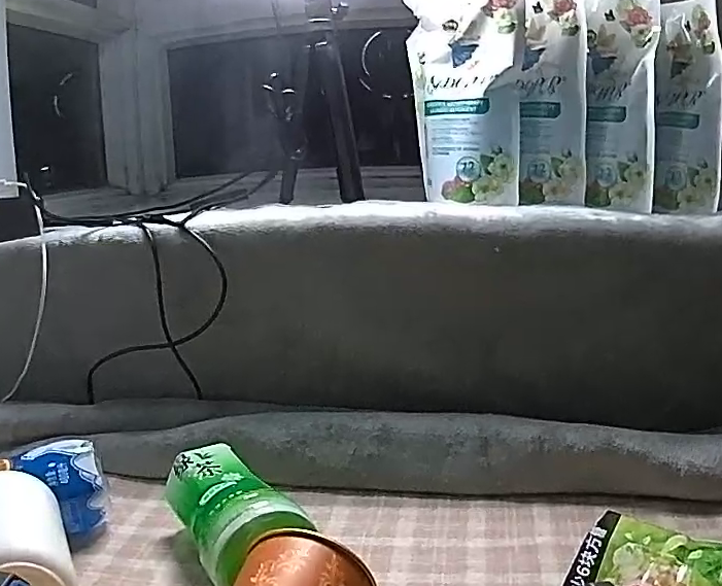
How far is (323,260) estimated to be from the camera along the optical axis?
0.466 meters

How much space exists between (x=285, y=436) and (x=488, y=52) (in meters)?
0.373

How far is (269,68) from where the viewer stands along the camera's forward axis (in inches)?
47.82

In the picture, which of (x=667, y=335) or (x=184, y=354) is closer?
(x=667, y=335)

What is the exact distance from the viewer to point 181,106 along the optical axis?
1250 millimetres

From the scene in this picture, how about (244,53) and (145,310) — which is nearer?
(145,310)

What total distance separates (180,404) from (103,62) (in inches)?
37.03

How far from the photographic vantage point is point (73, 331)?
0.502 meters

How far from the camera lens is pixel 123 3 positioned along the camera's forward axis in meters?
1.138

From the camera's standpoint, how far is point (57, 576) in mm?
277

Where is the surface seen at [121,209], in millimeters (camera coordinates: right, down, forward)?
(-442, -167, 1126)

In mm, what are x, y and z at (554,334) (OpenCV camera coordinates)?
(144, 27, 456)

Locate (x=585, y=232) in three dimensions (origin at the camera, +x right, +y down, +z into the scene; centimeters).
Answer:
(16.3, -4.8, 44.2)

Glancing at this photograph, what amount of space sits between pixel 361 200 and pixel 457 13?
19.9 centimetres

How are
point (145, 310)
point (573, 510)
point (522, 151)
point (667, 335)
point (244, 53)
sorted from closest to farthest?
point (573, 510) → point (667, 335) → point (145, 310) → point (522, 151) → point (244, 53)

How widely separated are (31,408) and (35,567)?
25.4cm

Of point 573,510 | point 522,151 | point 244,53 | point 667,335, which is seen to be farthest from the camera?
point 244,53

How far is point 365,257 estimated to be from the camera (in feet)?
1.517

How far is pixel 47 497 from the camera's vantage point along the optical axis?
0.339 m

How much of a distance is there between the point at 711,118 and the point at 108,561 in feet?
2.023

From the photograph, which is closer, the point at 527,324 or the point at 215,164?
the point at 527,324

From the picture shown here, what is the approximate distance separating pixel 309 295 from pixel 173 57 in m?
0.961

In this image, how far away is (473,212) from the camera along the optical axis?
1.536ft
